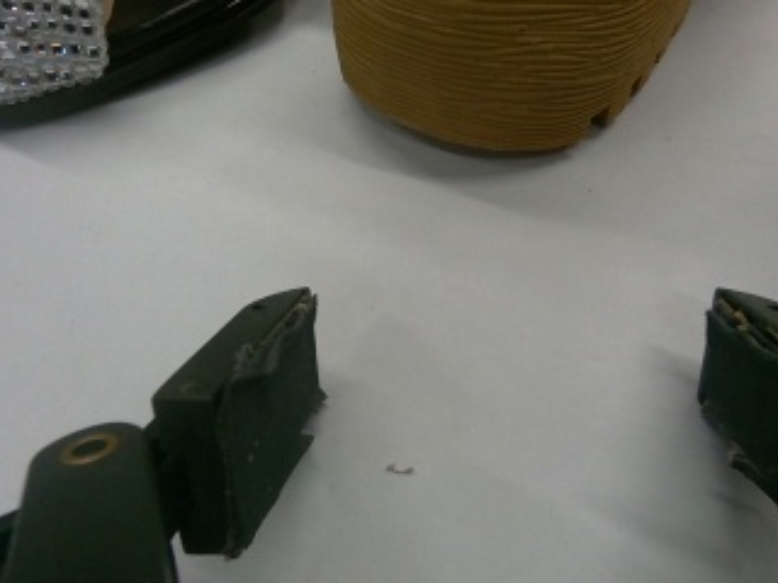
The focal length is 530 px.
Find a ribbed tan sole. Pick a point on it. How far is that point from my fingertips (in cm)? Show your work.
Where the fingertips would meet: pixel (505, 321), depth ≈ 11.2 cm
Ribbed tan sole: pixel (494, 74), depth ≈ 11.8 cm
Forward = object depth - fingertip depth = 11.8 - 11.2 = 0.6 cm
Right of the fingertips ≈ -0.2 cm
Down from the fingertips ≈ -5.5 cm
Distance = sqrt(forward^2 + right^2 + down^2) = sqrt(0.6^2 + (-0.2)^2 + (-5.5)^2) = 5.5 cm
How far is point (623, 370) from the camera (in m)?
0.107
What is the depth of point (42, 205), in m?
0.134
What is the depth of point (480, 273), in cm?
12.1
